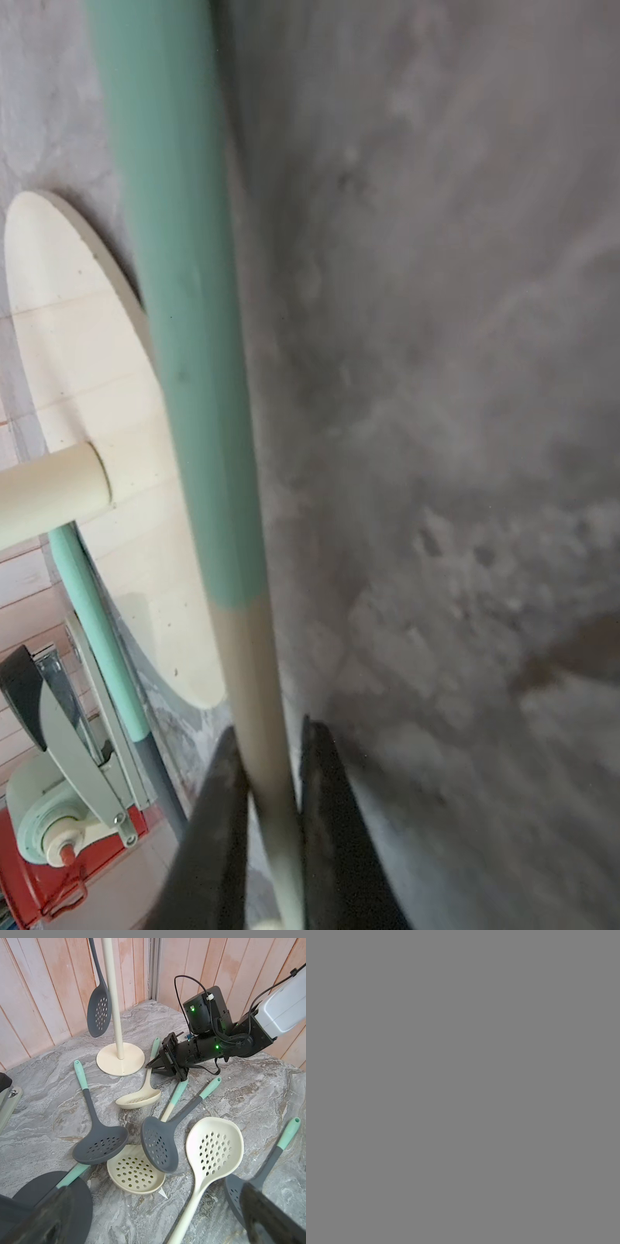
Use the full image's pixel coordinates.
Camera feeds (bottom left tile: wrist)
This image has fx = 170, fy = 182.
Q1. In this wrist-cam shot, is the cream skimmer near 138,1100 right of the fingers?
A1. no

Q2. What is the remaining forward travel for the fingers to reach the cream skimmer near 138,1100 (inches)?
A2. 11.8

